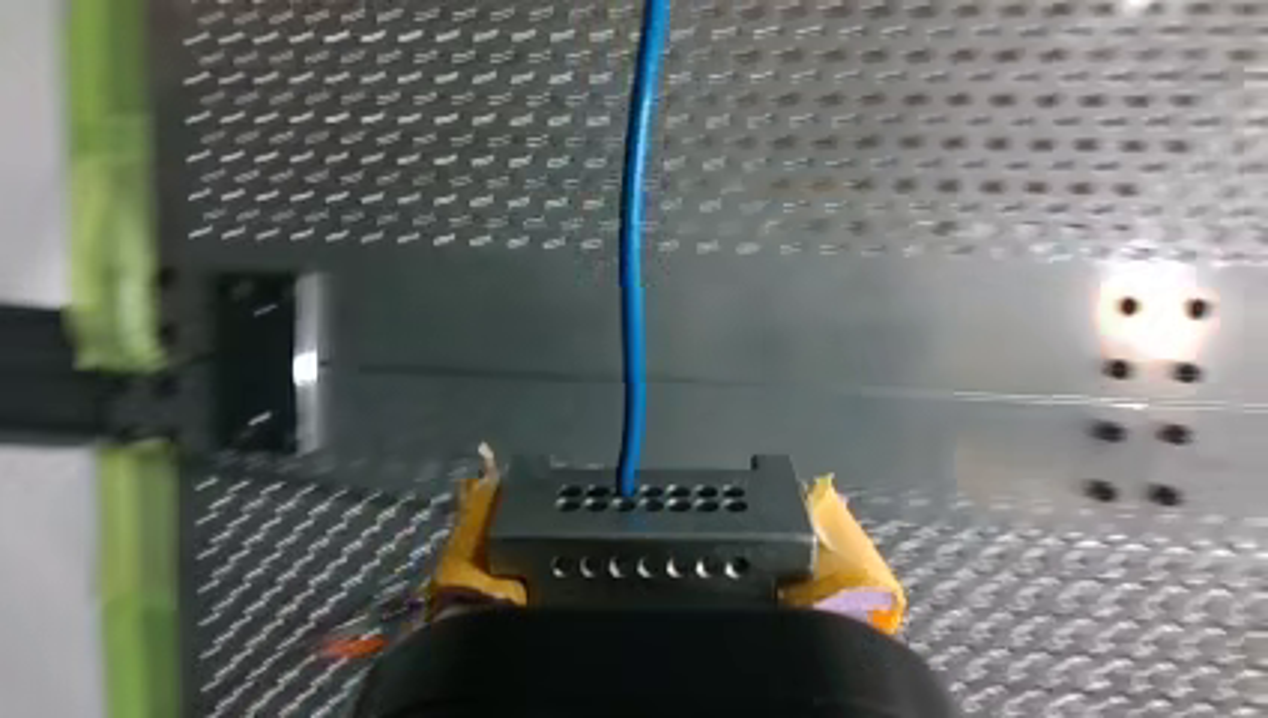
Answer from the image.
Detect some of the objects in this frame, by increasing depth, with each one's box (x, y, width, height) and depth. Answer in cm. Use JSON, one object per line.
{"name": "green tape", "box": [66, 0, 98, 371], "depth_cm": 50.5}
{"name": "green tape", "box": [99, 443, 80, 275], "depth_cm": 52.9}

